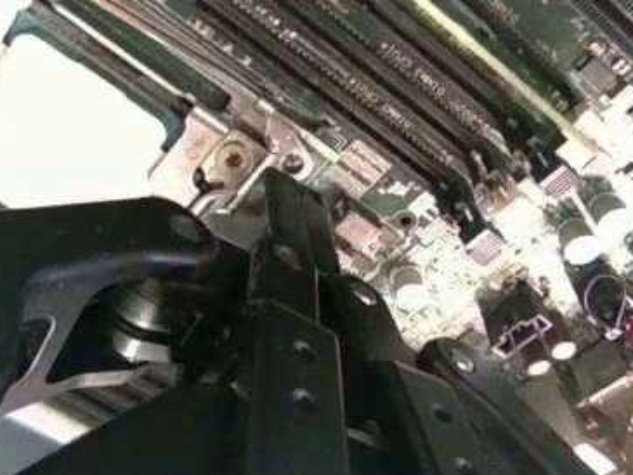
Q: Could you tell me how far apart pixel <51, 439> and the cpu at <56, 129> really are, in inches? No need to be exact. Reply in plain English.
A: A straight line from pixel <51, 439> to the cpu at <56, 129> would be 4 inches long.
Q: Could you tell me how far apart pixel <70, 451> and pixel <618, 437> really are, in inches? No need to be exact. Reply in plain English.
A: A straight line from pixel <70, 451> to pixel <618, 437> would be 7 inches long.
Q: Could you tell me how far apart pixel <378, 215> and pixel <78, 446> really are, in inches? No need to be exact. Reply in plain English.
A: A straight line from pixel <378, 215> to pixel <78, 446> would be 5 inches long.
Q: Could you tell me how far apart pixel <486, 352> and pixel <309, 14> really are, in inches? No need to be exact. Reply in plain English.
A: A straight line from pixel <486, 352> to pixel <309, 14> would be 4 inches long.
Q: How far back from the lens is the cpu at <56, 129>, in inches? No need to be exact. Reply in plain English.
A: The cpu at <56, 129> is at a depth of 6 inches.
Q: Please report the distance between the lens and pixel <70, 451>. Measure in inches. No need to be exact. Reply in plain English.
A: The distance between the camera and pixel <70, 451> comes out to 3 inches.
